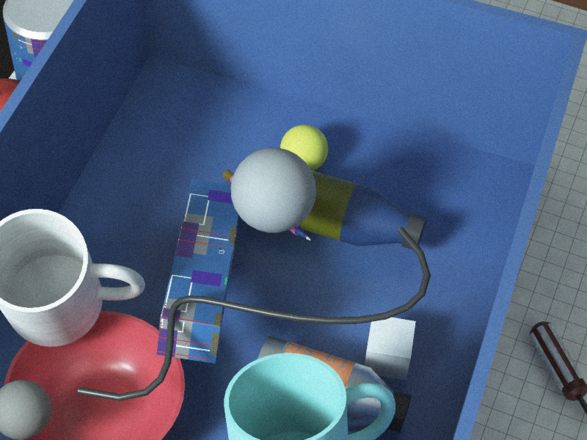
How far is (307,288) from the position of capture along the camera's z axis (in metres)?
1.05

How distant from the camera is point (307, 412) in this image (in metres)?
0.87

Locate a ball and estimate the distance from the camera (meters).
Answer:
(23, 409), 0.878 meters

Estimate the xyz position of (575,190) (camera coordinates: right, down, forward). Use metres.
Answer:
(0.255, -0.027, 1.123)

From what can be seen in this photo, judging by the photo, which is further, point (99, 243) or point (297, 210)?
point (99, 243)

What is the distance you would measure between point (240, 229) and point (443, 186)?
0.619ft

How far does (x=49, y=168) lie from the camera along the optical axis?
1034mm

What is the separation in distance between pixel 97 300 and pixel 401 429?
0.841 ft

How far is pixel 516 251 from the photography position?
2.859 ft

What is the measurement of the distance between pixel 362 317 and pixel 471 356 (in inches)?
7.06

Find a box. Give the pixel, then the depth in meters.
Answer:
(201, 271), 0.942 meters

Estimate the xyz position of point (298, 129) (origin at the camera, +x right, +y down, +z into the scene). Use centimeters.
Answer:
(0.4, -8.0, 109.6)

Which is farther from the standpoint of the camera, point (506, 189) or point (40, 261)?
point (506, 189)

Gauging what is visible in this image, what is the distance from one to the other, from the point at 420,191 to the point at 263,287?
17.5cm

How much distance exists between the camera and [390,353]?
0.97 metres

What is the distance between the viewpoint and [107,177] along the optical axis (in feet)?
3.64

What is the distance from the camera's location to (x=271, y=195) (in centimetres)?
93.9

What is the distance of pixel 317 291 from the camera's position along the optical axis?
104.5 cm

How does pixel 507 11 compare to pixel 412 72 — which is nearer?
pixel 507 11
